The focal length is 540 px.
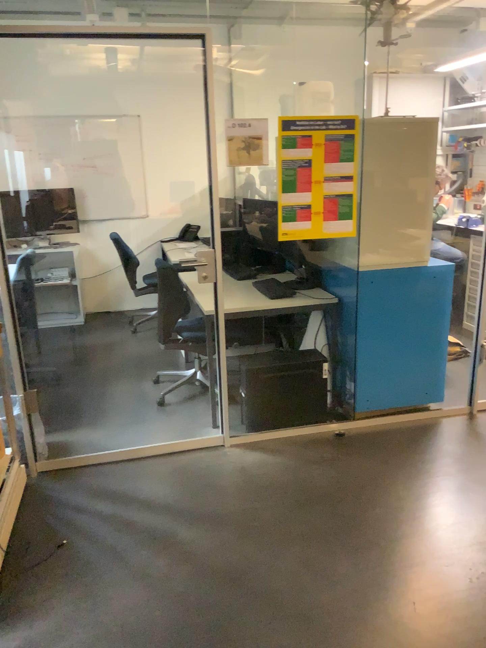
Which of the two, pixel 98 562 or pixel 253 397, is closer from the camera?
pixel 98 562

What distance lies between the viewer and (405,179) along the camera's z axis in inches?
113

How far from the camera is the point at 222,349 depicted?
2916mm

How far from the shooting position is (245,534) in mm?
2260

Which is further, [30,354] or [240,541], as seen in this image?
[30,354]

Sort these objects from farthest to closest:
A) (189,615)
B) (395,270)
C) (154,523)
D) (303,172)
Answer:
(395,270)
(303,172)
(154,523)
(189,615)

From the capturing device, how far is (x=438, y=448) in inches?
113

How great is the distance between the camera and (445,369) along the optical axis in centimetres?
341

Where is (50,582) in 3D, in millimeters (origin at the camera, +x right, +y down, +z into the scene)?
(-724, 1005, 2035)

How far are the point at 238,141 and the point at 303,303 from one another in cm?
103

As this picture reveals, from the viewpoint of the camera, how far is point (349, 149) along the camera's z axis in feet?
8.97

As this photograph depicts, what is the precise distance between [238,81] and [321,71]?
42 cm

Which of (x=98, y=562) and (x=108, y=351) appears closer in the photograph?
(x=98, y=562)

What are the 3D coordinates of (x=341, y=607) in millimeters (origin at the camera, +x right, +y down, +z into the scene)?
(347, 1011, 1869)

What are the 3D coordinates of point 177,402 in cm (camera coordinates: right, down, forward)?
(-42, 56, 353)

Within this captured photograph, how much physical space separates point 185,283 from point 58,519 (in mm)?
1454

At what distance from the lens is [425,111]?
278 centimetres

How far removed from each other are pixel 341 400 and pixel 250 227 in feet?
3.89

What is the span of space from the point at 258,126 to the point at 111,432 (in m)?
1.90

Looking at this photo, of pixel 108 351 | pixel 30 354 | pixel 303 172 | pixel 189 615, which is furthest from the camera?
pixel 108 351

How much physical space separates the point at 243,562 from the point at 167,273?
189 cm

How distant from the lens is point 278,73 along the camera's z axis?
8.31ft

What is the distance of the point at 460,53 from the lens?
271cm
